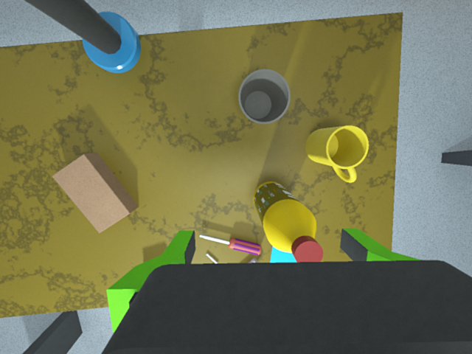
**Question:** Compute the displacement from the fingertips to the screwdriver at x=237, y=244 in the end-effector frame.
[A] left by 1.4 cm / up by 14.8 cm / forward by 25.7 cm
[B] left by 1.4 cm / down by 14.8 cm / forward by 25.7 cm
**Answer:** B

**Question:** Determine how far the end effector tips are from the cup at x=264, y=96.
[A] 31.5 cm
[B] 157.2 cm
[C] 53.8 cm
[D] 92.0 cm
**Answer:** A

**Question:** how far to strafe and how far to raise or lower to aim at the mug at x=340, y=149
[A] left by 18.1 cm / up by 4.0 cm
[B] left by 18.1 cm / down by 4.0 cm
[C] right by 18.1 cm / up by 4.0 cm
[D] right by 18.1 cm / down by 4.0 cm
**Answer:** C

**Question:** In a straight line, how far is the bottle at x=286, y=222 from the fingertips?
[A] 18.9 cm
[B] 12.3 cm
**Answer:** B

